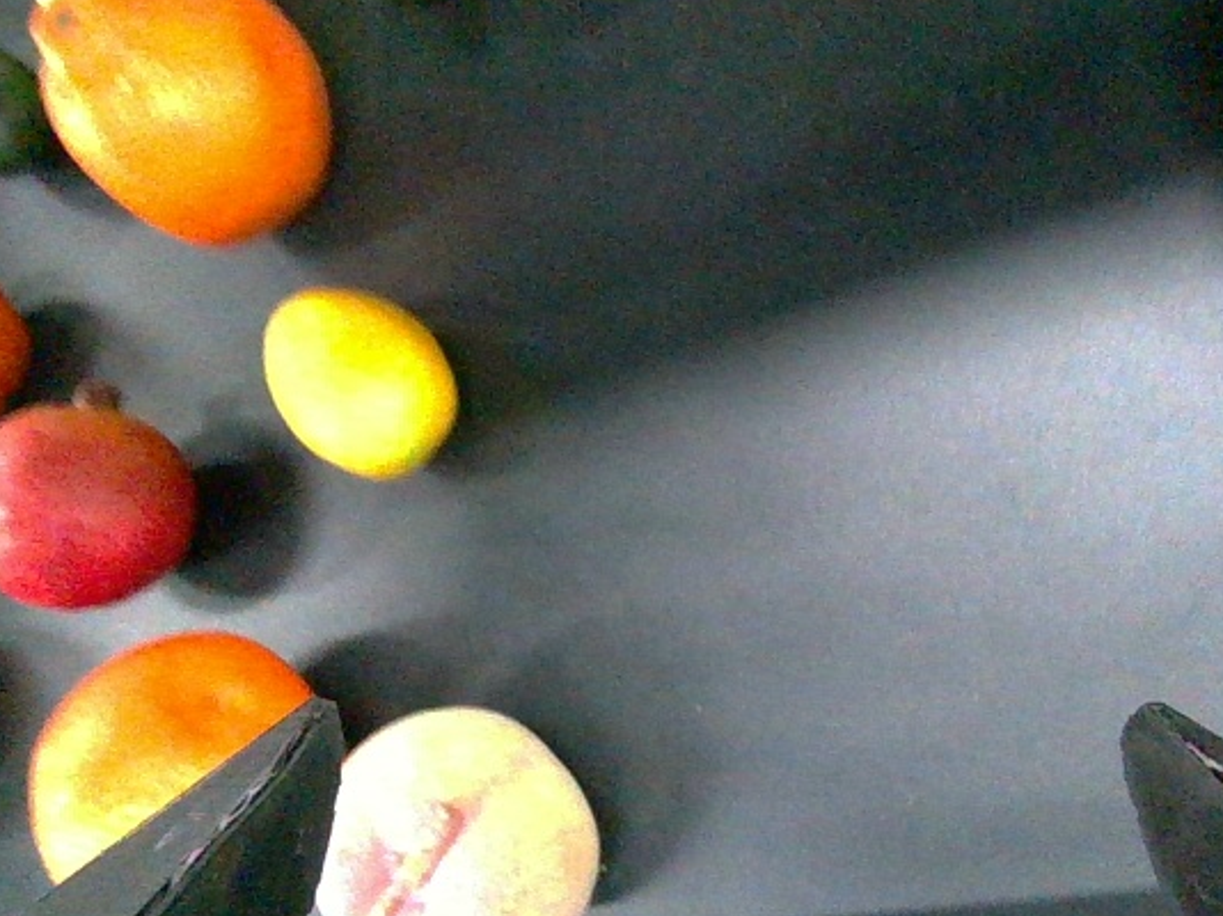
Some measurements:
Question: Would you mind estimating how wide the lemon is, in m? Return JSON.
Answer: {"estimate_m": 0.073}

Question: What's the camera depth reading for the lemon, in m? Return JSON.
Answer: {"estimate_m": 0.297}

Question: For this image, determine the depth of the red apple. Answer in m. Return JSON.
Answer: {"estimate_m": 0.326}

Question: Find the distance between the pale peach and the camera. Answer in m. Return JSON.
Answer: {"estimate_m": 0.244}

